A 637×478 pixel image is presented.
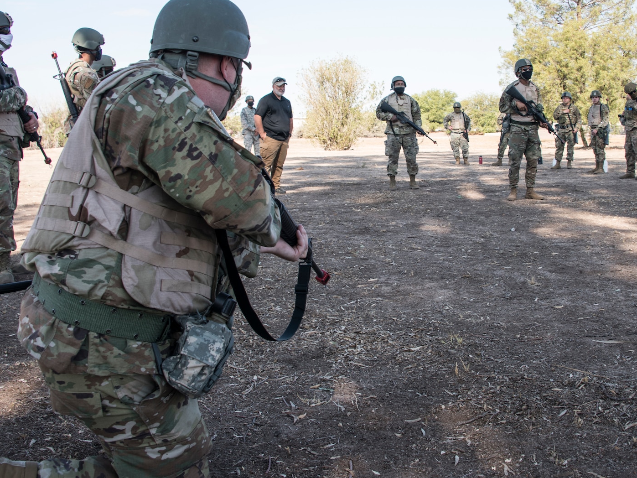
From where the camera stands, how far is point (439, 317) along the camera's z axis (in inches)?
174

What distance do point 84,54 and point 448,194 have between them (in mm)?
6880

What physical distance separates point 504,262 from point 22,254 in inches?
189

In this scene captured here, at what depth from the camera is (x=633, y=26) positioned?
1279 inches

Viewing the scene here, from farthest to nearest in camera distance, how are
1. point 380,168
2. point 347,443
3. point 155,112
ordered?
point 380,168 > point 347,443 > point 155,112

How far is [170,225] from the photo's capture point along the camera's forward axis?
1958mm

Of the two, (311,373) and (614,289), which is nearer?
(311,373)

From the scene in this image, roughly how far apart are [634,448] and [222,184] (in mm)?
2183

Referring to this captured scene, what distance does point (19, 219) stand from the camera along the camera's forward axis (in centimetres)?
941

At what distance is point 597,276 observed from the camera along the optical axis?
5.32m

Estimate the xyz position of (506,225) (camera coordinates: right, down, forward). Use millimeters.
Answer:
(2554, -188, 7945)

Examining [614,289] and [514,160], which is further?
[514,160]

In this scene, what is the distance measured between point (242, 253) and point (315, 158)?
67.8 feet

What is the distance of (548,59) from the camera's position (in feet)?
99.1

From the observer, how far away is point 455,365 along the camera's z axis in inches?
140

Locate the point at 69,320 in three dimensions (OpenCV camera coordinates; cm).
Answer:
(-78, 25, 194)

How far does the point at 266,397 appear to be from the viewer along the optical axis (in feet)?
11.0

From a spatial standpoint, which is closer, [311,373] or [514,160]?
[311,373]

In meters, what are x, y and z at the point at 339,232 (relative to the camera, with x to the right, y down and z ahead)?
(0.29, -0.08, 7.84)

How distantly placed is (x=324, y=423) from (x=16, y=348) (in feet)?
7.69

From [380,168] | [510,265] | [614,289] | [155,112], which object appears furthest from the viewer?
[380,168]

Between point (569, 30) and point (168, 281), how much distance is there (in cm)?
3254

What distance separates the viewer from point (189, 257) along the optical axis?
2.00 metres
